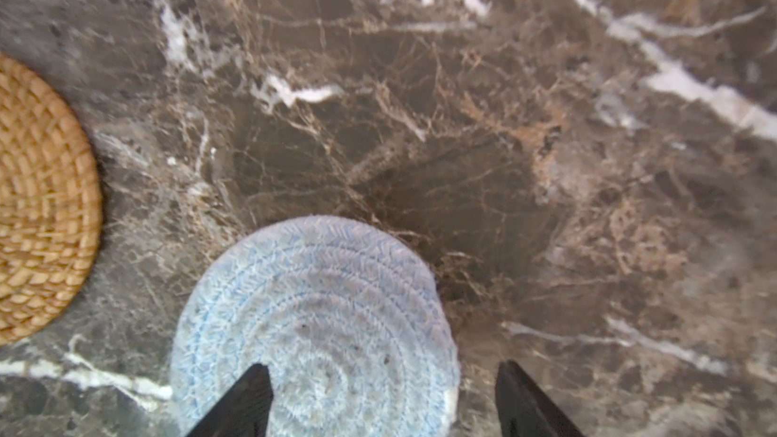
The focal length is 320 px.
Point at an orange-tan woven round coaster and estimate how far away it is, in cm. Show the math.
Position in the image: (13, 173)
Edge pixels: (16, 61), (16, 339)
Size in the image = 339 - 61 = 278 px
Real size ≈ 9.6 cm
Depth = focal length × real size / size in the image = 320 × 9.6 / 278 = 11.1 cm
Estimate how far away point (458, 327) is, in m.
0.118
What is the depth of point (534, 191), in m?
0.115
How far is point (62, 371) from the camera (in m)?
0.125
